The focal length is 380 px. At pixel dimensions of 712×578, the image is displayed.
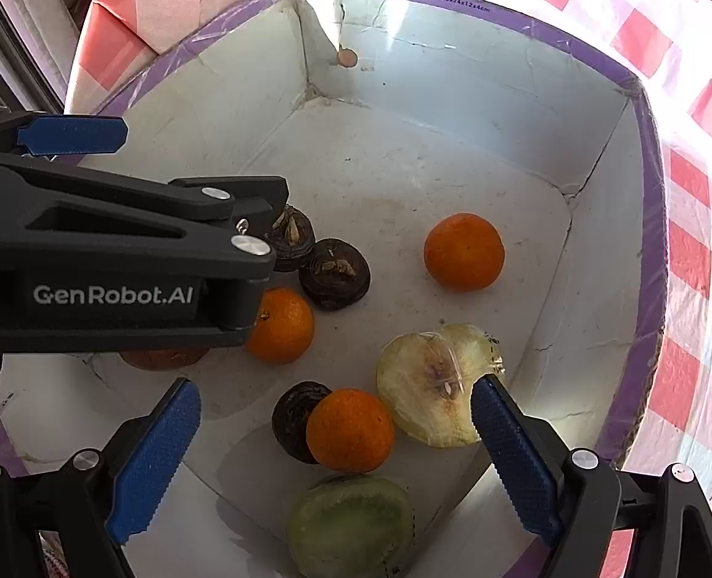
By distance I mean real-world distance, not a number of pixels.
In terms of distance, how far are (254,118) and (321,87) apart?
72 mm

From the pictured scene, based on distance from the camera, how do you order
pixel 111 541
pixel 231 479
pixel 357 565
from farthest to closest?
pixel 231 479, pixel 357 565, pixel 111 541

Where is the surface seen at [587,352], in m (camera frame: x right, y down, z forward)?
(0.094, 0.026, 0.131)

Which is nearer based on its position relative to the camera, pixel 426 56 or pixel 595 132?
pixel 595 132

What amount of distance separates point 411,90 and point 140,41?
0.640ft

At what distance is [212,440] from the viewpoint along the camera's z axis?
0.645 ft

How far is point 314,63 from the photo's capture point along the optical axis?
27.3 cm

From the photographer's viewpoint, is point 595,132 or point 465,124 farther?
point 465,124

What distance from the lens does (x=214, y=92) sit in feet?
0.710

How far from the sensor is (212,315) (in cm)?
6.7

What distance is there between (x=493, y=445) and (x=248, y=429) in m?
0.148

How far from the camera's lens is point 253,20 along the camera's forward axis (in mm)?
202

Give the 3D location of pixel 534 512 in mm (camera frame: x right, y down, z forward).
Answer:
(40, 49, 66)

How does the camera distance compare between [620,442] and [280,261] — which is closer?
[620,442]

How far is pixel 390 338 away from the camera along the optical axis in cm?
21.6

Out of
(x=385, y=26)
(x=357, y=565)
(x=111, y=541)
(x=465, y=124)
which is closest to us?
(x=111, y=541)

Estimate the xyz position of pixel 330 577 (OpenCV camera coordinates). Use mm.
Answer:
(-10, 135, 140)

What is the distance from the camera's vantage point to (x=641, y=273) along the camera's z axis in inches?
4.31

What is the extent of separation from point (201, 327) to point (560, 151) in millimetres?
254

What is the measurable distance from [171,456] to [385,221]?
0.198m

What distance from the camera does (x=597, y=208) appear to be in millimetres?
186

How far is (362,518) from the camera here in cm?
14.9

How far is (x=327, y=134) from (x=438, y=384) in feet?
0.695
